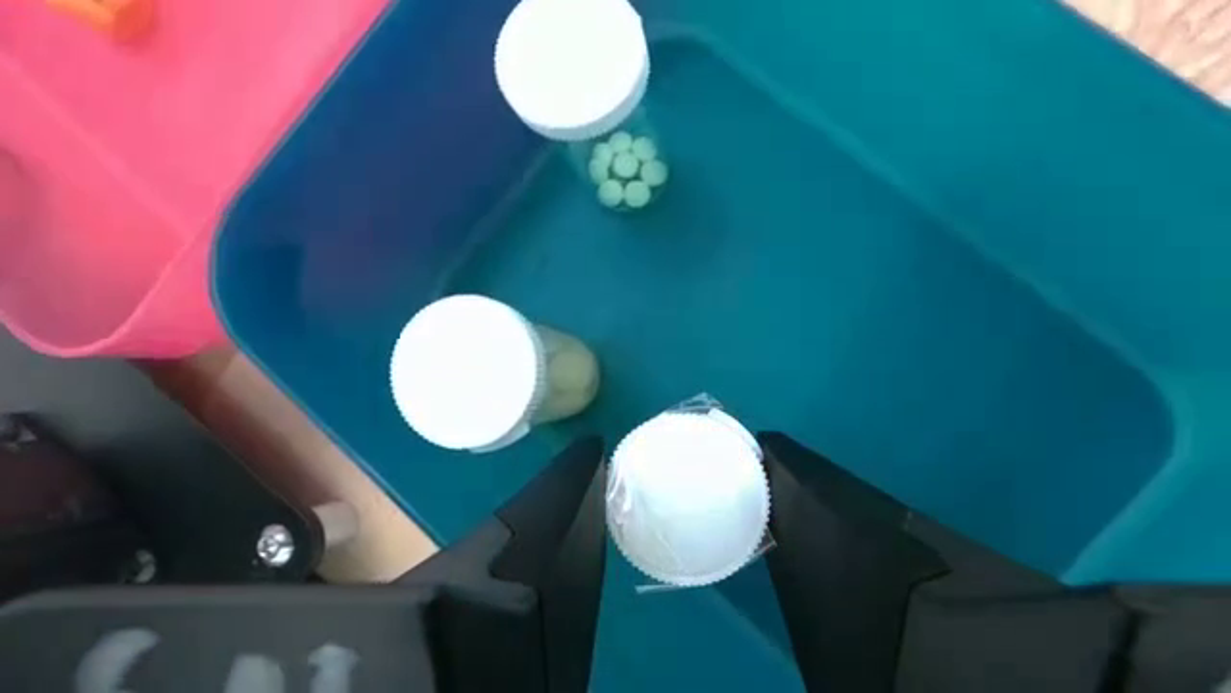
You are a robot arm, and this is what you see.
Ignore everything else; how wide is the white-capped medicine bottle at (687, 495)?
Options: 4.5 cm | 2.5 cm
2.5 cm
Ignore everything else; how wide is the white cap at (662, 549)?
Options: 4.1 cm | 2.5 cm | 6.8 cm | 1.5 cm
2.5 cm
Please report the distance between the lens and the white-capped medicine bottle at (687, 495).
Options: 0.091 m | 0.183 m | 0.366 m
0.091 m
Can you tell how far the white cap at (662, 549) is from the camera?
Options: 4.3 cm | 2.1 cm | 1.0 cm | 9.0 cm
9.0 cm
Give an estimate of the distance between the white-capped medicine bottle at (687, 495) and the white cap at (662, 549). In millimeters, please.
9 mm
